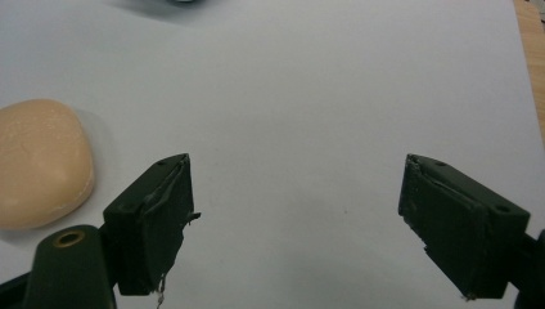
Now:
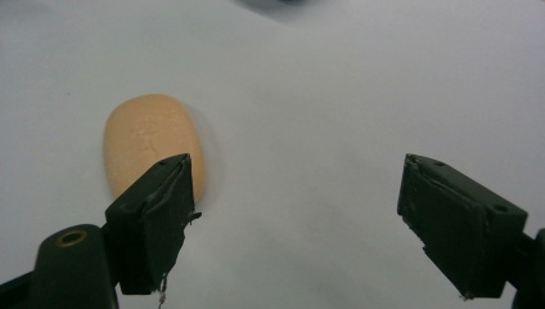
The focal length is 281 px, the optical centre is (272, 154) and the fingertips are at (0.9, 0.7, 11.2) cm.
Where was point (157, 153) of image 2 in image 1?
[28, 152]
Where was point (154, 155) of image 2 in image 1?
[25, 155]
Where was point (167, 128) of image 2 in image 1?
[44, 128]
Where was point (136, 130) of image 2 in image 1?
[6, 134]
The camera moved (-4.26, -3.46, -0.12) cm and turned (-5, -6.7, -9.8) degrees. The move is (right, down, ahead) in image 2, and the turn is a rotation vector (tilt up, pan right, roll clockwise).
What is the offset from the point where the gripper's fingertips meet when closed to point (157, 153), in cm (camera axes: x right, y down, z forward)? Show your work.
In image 1: (28, 152)
Lens distortion: small
Corrected for the turn = (28, 152) rotated by (5, 6.7, 9.8) degrees = (84, 93)
Shift in x = 84 - 157 = -73 px
Pixels from centre = 84 - 272 = -188 px
Depth = (focal length * move right - pixels from centre * move ahead) / shift = (281 * (-4.26) - (-188) * (-0.12)) / (-73) = (-1197.06 - 22.56) / (-73) = -1219.62 / (-73) = 16.7 cm
Right of the camera = (x - centre x) * depth / focal length = (157 - 272) * 16.7 / 281 = -6.8 cm
Down from the camera = (y - centre y) * depth / focal length = (153 - 154) * 16.7 / 281 = -0.1 cm
From the fingertips = (right, down, depth) - fingertips = (-6.8, -0.1, 16.7) - (0.9, 0.7, 11.2) = (-7.7, -0.8, 5.5) cm
If I closed now, would that point be between the fingertips? no
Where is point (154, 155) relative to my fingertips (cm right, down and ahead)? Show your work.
In image 1: (25, 155)
Lens distortion: small
Corrected for the turn = (25, 155) rotated by (5, 6.7, 9.8) degrees = (81, 95)
Shift in x = 81 - 154 = -73 px
Pixels from centre = 81 - 272 = -191 px
Depth = (focal length * move right - pixels from centre * move ahead) / shift = (281 * (-4.26) - (-191) * (-0.12)) / (-73) = (-1197.06 - 22.92) / (-73) = -1219.98 / (-73) = 16.7 cm
Right of the camera = (x - centre x) * depth / focal length = (154 - 272) * 16.7 / 281 = -7.0 cm
Down from the camera = (y - centre y) * depth / focal length = (155 - 154) * 16.7 / 281 = 0.1 cm
From the fingertips = (right, down, depth) - fingertips = (-7.0, 0.1, 16.7) - (0.9, 0.7, 11.2) = (-7.9, -0.6, 5.5) cm
If I closed now, would that point be between the fingertips? no
